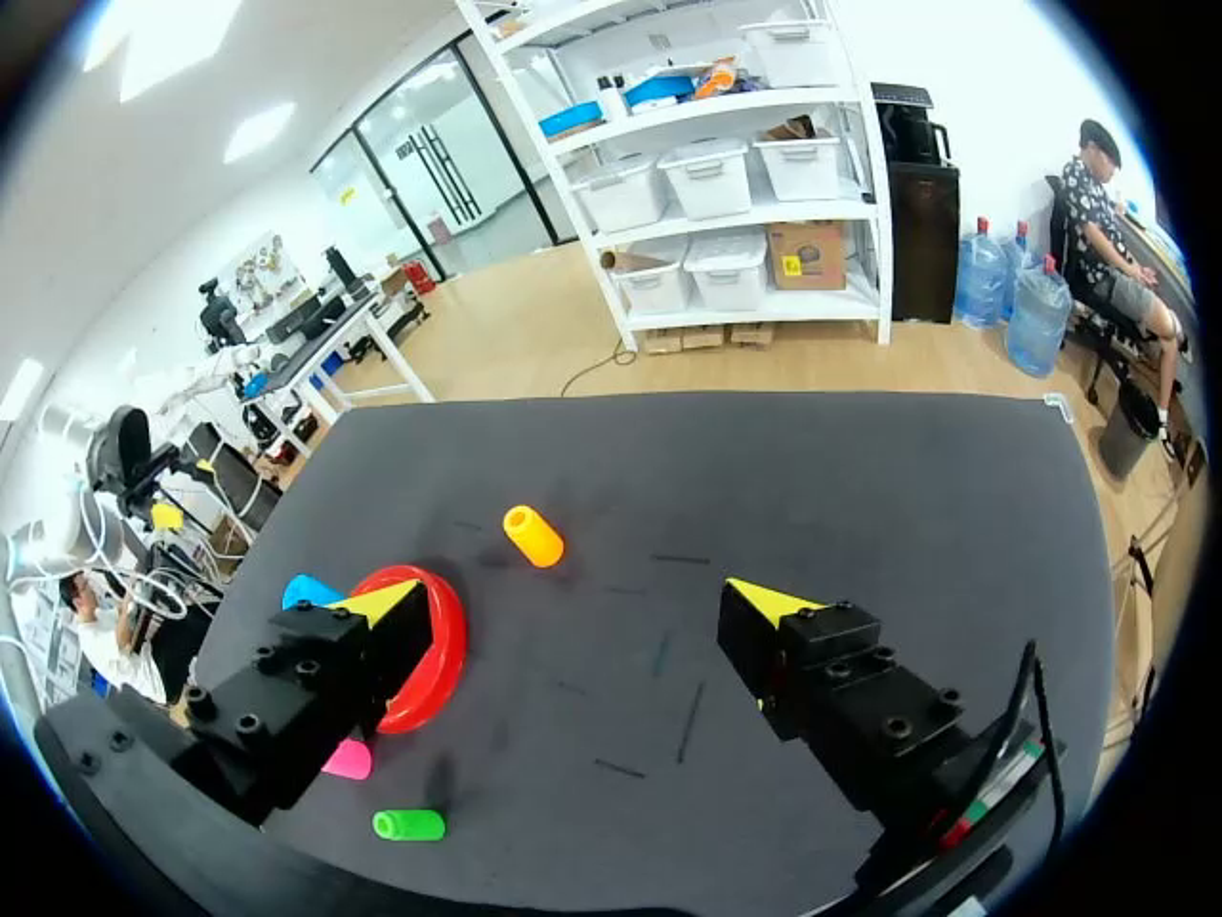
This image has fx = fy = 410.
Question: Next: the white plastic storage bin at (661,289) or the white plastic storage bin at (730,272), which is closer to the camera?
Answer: The white plastic storage bin at (730,272).

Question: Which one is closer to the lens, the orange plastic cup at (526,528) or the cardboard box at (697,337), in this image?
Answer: The orange plastic cup.

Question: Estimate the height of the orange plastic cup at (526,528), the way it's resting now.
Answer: 2.1 inches.

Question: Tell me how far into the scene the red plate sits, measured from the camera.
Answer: 10.6 inches.

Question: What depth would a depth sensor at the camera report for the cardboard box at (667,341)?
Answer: 64.0 inches.

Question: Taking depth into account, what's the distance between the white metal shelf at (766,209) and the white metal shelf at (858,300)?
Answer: 20.2 inches.

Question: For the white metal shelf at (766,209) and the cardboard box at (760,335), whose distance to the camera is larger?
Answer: The cardboard box.

